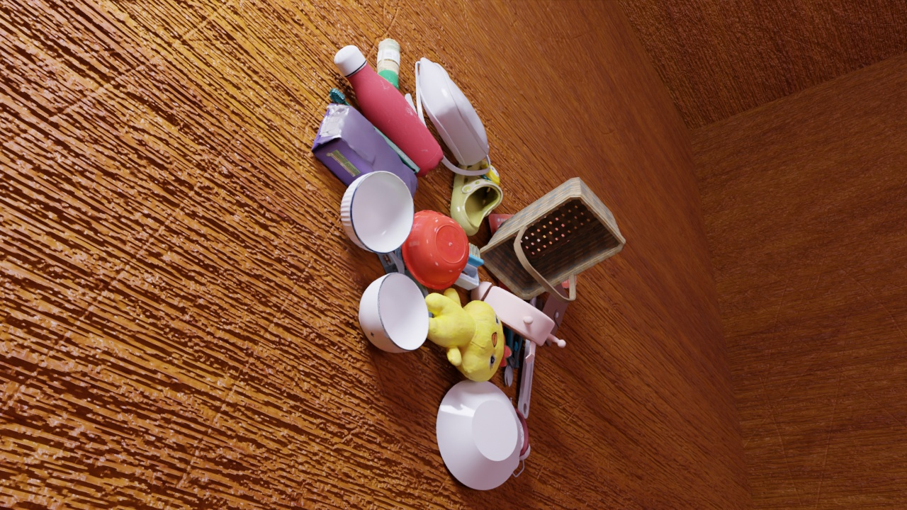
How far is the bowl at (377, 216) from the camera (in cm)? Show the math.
Endpoints: (380, 170), (380, 253)
Actual size ≈ 12.1 cm
Size in pixels = 253 - 170 = 83 px
Focal length ≈ 650 px
Depth = focal length * actual size / size in pixels = 650 * 12.1 / 83 = 94.8 cm
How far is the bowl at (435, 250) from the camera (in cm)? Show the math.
Endpoints: (435, 211), (435, 290)
Actual size ≈ 12.5 cm
Size in pixels = 290 - 211 = 79 px
Depth = focal length * actual size / size in pixels = 650 * 12.5 / 79 = 102.8 cm
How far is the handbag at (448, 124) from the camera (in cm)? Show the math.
Endpoints: (418, 60), (480, 175)
Actual size ≈ 24.7 cm
Size in pixels = sqrt((480 - 418)^2 + (175 - 60)^2) = 131 px
Depth = focal length * actual size / size in pixels = 650 * 24.7 / 131 = 122.6 cm
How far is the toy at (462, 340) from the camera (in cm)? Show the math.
Endpoints: (429, 294), (500, 365)
Actual size ≈ 16.3 cm
Size in pixels = sqrt((500 - 429)^2 + (365 - 294)^2) = 100 px
Depth = focal length * actual size / size in pixels = 650 * 16.3 / 100 = 106.0 cm
